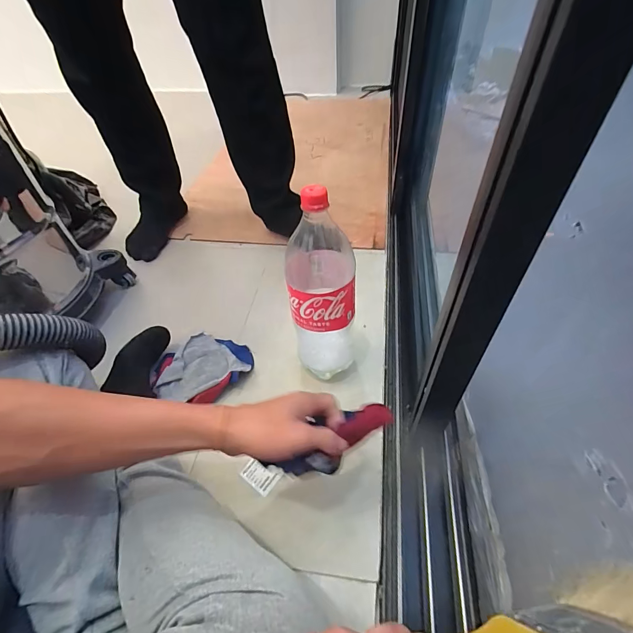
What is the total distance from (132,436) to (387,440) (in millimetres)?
334

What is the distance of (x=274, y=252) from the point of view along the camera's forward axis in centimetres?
81.0

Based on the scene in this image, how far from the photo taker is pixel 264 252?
0.814 m

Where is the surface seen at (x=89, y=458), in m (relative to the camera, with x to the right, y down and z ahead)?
(-0.191, 0.120, 0.290)

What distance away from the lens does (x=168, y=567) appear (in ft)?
0.946

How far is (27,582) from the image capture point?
321mm

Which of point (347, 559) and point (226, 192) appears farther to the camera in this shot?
point (226, 192)

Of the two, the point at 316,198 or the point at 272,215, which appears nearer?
the point at 316,198

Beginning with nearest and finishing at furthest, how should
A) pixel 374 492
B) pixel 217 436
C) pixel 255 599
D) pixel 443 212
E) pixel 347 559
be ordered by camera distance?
1. pixel 255 599
2. pixel 217 436
3. pixel 347 559
4. pixel 374 492
5. pixel 443 212

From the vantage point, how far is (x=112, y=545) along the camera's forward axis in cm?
35.4

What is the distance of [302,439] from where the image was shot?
321mm

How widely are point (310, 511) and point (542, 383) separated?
0.444 metres

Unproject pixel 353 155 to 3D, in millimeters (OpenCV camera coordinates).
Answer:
(120, -529, 1130)

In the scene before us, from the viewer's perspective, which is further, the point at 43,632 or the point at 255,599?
the point at 43,632

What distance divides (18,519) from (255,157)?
66.6 centimetres

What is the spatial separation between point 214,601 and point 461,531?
0.307 metres

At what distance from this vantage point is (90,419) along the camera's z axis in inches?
11.38

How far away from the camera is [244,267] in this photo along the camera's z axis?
793mm

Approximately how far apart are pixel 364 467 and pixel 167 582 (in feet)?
0.882

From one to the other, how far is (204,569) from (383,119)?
1354 millimetres

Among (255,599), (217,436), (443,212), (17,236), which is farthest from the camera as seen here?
(443,212)

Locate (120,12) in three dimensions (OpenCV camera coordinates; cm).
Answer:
(-34.8, -54.1, 61.4)

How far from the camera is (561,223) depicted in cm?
44.7
